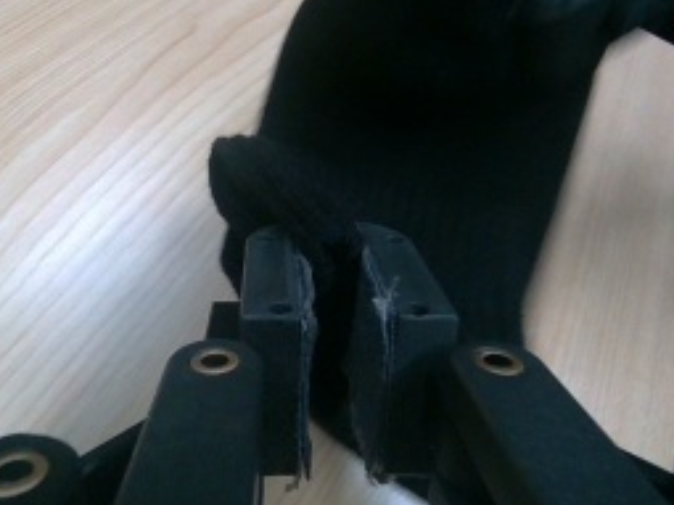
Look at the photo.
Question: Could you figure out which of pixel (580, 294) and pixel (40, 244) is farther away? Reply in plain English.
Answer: Pixel (580, 294).

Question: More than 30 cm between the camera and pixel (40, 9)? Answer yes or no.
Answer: No.

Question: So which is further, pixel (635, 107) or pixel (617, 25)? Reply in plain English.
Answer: Pixel (635, 107), it's more distant.

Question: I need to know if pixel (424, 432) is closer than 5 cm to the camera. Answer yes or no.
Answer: No.

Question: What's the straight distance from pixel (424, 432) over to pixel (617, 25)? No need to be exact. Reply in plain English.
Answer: 10 cm

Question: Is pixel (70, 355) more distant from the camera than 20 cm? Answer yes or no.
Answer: No.

